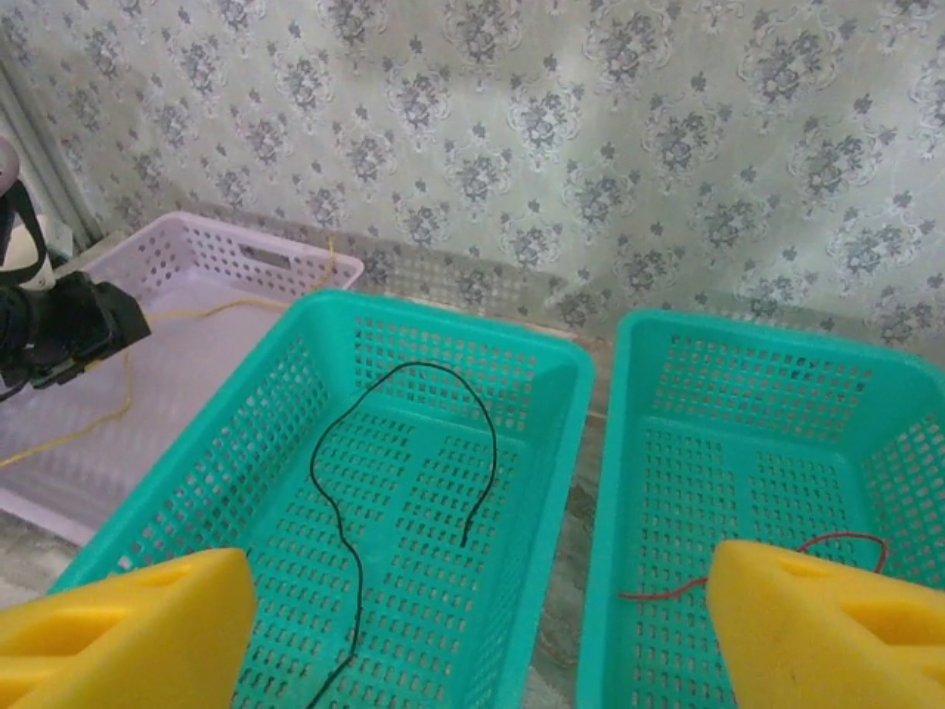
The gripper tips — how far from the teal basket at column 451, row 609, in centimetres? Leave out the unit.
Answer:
35.2
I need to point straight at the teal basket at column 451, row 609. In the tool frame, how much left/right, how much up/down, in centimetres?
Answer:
left 1.7, down 26.9
